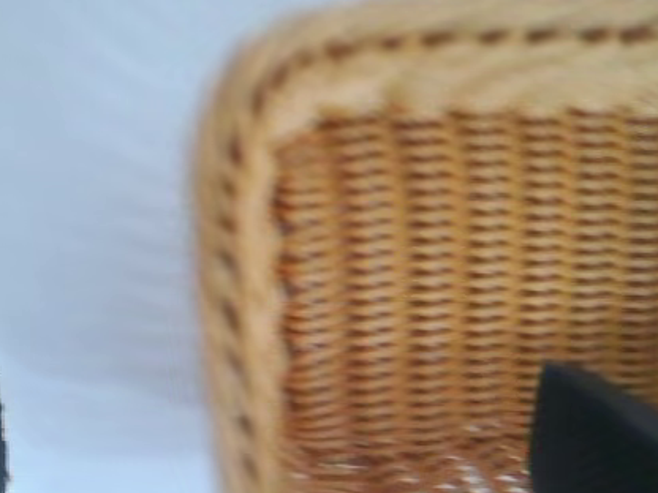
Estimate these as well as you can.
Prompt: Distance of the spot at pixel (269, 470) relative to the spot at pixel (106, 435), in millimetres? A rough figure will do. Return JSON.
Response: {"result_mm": 84}

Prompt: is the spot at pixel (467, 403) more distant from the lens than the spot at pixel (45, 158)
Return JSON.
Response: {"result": true}

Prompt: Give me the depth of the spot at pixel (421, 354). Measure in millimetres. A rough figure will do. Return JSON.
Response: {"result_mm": 285}

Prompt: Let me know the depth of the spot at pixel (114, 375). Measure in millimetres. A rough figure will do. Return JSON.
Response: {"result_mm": 267}

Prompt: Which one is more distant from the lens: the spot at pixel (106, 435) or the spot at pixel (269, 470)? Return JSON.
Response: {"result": "spot at pixel (106, 435)"}

